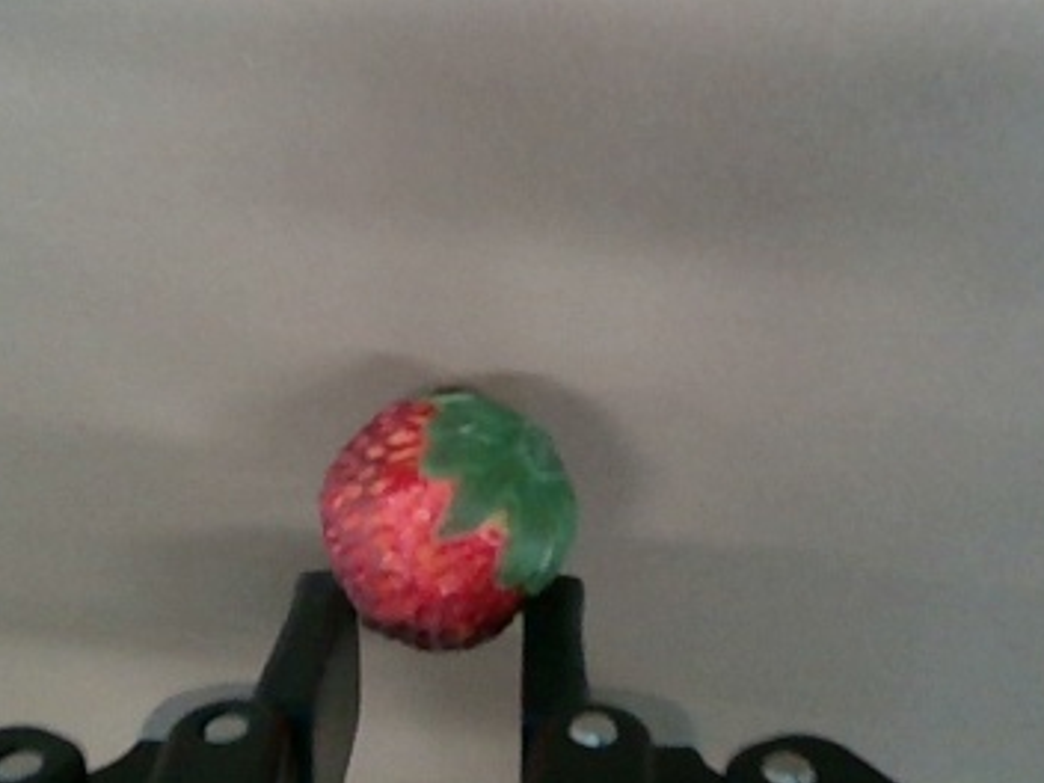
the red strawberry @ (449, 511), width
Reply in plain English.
Looks like 3.3 centimetres.

